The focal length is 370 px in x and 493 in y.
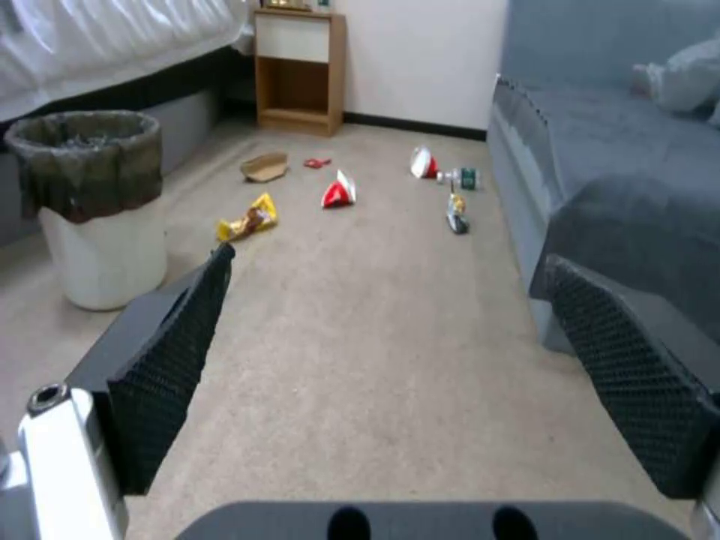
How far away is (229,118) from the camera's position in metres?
1.92

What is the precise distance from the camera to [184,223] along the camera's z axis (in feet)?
3.43

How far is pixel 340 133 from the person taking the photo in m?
1.85

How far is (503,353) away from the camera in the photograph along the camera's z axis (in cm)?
70.8

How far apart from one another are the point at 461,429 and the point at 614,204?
0.36 meters

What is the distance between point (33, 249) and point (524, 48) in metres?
1.83

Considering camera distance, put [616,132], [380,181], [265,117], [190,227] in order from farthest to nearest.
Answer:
[265,117], [380,181], [190,227], [616,132]

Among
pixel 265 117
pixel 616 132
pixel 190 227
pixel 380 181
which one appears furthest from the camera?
pixel 265 117

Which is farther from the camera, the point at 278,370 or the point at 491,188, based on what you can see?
the point at 491,188

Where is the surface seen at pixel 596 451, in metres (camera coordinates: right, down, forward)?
(0.364, 0.208, 0.551)

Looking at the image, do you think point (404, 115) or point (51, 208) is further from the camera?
point (404, 115)

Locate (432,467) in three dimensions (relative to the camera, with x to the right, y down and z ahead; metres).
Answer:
(0.104, 0.211, 0.518)

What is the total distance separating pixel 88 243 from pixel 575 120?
1.05 m

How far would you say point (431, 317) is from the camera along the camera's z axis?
784mm

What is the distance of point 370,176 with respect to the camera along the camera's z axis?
143.1 cm

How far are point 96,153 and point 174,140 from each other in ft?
2.62

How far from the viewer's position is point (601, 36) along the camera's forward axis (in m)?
1.49

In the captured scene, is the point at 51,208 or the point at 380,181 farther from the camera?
the point at 380,181

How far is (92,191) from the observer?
0.63 m

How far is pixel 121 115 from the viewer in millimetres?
800

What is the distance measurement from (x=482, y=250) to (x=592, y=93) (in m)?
0.65

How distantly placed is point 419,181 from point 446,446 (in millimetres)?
995

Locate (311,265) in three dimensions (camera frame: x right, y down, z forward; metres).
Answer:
(-0.121, -0.010, 0.920)
